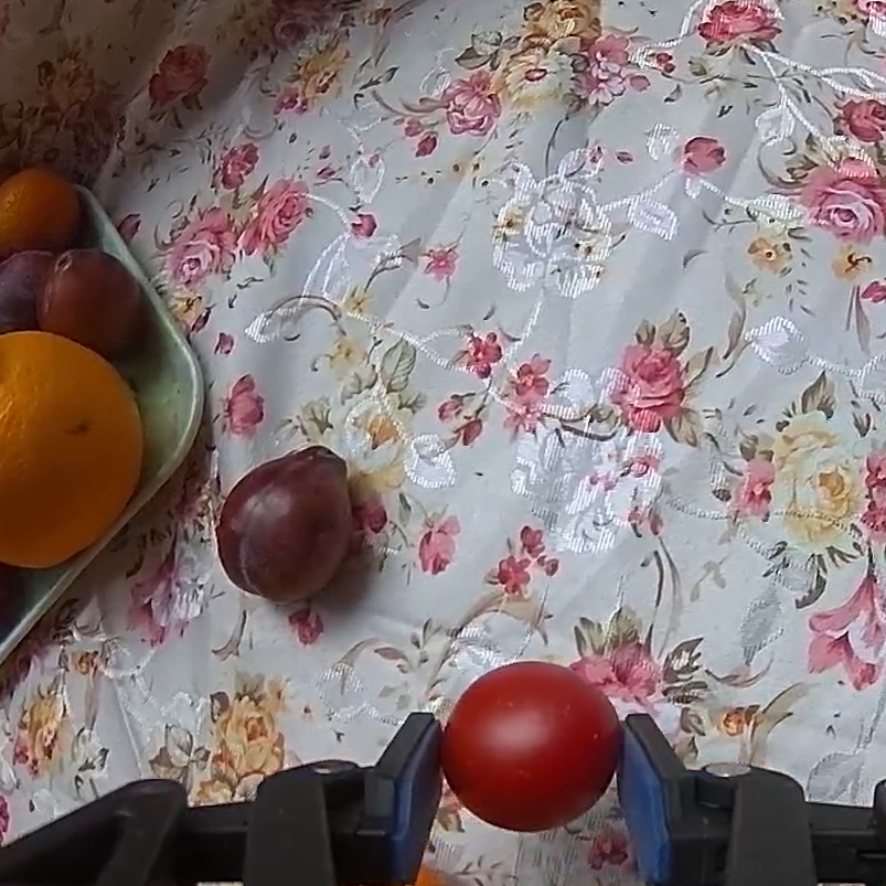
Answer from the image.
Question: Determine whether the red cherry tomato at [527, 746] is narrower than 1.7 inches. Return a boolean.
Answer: True

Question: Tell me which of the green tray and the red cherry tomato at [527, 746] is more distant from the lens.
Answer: green tray

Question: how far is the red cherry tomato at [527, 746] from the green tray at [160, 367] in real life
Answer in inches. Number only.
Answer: 7.3

